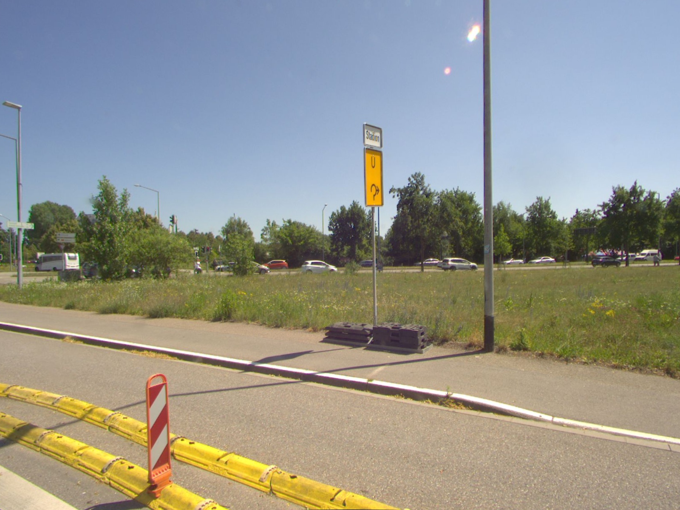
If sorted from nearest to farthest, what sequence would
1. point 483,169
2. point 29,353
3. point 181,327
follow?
point 483,169, point 29,353, point 181,327

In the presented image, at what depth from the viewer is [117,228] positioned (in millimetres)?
24220

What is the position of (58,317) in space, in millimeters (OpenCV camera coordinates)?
(-7578, 1615, 11394)

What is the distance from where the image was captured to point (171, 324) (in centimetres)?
968

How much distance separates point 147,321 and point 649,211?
59.3 meters

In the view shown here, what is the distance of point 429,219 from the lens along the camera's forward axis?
4411cm

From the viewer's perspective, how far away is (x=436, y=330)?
7.01 m

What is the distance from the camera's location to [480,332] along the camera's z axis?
6.83 meters

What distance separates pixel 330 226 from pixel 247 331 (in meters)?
62.2

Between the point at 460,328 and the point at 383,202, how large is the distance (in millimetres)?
2675

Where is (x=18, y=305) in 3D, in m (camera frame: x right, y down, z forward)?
(-10.87, 1.65, 14.33)

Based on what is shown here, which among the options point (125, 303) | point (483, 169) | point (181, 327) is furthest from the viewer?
point (125, 303)

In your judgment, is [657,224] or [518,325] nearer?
[518,325]

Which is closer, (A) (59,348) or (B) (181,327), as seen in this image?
(A) (59,348)

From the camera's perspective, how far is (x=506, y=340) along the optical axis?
6449 mm

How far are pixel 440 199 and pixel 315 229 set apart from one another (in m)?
34.9

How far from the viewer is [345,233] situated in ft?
227

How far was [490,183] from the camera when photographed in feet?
20.9

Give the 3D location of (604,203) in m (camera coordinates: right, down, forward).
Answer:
(35.28, -6.61, 54.94)

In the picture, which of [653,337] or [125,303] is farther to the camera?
[125,303]

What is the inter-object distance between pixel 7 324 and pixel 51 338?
268 cm

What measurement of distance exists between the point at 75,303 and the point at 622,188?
62.0 metres

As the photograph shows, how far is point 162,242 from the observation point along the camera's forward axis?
85.3 feet
